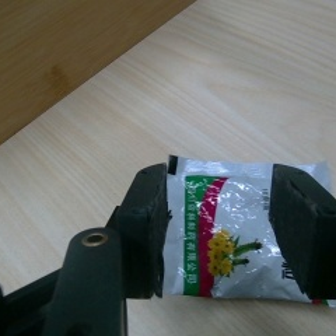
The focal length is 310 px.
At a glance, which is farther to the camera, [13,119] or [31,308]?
[13,119]

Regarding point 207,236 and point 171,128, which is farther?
point 171,128

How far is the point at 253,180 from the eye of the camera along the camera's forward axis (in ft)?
0.497

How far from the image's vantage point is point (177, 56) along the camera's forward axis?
0.724 ft

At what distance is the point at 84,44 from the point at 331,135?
0.165 m

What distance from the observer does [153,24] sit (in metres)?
0.236

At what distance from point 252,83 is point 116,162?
10.1 cm

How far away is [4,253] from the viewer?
6.47 inches

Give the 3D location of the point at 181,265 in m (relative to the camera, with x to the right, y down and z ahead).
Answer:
(0.006, 0.043, 0.136)

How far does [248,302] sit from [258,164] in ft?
0.230

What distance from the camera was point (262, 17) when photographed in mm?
227

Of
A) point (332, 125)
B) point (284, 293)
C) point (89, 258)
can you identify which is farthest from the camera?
point (332, 125)

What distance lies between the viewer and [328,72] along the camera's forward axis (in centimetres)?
18.8

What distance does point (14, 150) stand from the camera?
0.201 metres

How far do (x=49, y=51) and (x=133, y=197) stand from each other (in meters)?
0.152

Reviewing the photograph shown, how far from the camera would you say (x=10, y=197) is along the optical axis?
182 millimetres

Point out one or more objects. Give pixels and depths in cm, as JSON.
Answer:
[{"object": "silver tea sachet", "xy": [233, 216], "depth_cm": 14.3}]

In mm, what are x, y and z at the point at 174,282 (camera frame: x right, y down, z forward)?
(3, 50, 134)
